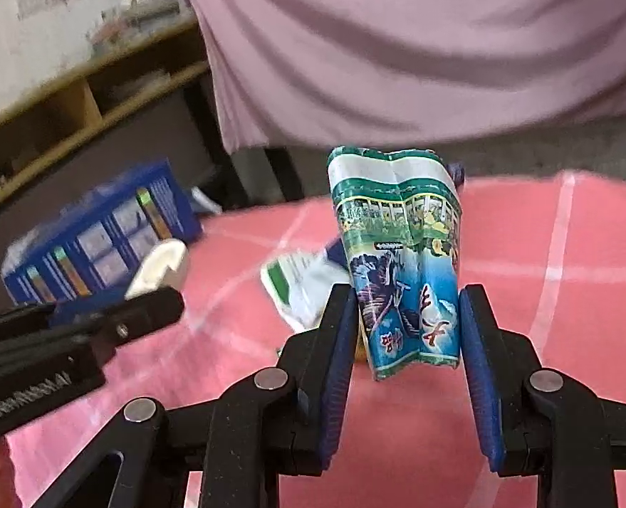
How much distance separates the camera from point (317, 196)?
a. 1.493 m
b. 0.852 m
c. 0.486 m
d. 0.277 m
a

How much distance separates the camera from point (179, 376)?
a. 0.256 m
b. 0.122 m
a

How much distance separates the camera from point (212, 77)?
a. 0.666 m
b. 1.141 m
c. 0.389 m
b

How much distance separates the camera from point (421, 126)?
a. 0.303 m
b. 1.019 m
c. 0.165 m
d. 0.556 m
b

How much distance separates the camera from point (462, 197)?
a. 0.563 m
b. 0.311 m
b

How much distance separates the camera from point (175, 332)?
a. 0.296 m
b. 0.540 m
a

